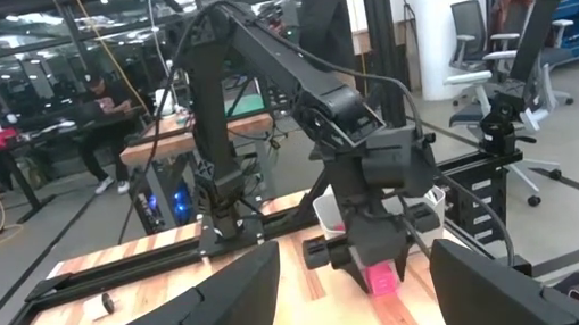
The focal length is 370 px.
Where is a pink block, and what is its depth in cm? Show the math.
Location: (381, 277)
Endpoints: (368, 284), (395, 275)
Size in the image = sqrt((395 - 368)**2 + (284 - 275)**2) = 28 px
Physical size ~ 4.1 cm
Distance = focal length * physical size / size in the image = 370 * 4.1 / 28 = 54.2 cm
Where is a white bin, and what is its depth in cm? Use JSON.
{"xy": [325, 203], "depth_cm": 66.6}
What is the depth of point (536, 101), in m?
2.244
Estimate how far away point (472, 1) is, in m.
4.217
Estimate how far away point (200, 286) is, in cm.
7.4
